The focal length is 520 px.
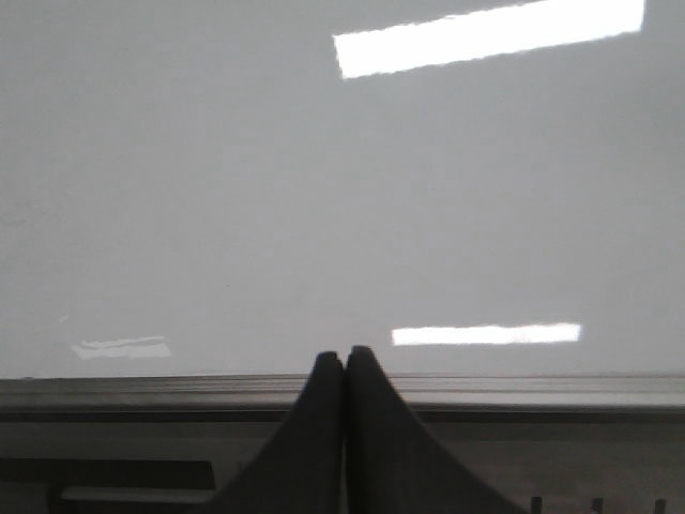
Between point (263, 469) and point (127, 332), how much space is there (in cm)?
31.4

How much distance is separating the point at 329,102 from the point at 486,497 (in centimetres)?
32.6

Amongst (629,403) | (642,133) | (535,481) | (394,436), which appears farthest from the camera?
(535,481)

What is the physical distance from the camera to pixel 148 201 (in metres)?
0.371

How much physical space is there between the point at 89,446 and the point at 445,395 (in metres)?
0.263

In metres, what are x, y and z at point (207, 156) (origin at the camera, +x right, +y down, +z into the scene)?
(-0.099, -0.063, 0.370)

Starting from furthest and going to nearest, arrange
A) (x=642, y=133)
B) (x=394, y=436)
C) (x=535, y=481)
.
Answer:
(x=535, y=481), (x=642, y=133), (x=394, y=436)

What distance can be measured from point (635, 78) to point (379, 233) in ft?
0.608

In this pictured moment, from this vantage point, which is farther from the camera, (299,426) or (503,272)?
(503,272)

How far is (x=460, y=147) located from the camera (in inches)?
13.32

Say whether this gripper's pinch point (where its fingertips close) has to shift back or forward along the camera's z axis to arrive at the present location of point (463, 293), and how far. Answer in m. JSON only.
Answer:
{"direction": "forward", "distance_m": 0.203}

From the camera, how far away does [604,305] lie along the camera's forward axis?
306 mm

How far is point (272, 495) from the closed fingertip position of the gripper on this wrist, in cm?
5.3

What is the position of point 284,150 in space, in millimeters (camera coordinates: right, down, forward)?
(-43, -66, 360)

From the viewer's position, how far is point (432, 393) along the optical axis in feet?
1.026

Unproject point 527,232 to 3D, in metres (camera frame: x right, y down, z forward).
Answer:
(0.110, -0.008, 0.321)

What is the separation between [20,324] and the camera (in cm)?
37.0

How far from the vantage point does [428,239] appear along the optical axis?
33.0 centimetres

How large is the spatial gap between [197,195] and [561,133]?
9.57 inches

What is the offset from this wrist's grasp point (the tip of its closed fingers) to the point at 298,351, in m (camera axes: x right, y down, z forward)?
(-0.032, 0.035, 0.213)

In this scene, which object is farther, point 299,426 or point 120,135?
point 120,135

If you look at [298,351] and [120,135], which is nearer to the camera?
[298,351]

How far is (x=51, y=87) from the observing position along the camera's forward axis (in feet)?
1.334

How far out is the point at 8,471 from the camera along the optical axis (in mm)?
428

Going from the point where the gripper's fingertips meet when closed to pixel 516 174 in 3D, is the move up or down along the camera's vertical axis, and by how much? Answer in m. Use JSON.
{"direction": "up", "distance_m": 0.077}

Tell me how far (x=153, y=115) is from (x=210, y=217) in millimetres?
93

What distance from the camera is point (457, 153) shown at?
1.109ft
